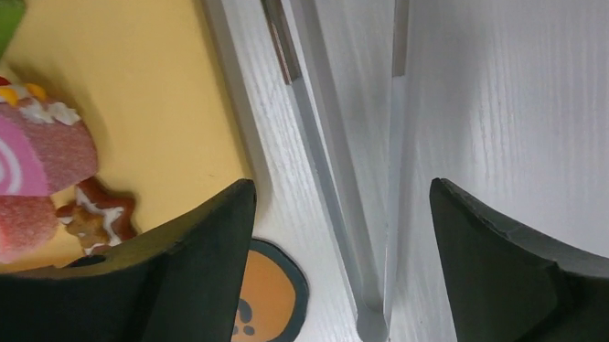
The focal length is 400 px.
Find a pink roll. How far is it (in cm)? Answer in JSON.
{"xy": [29, 154], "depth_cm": 19.0}
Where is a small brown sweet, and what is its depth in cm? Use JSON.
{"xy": [96, 217], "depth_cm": 22.0}
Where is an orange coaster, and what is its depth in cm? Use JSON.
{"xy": [274, 290], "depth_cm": 23.6}
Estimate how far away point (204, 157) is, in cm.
21.3
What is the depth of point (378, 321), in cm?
23.2
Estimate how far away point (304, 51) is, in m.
0.189
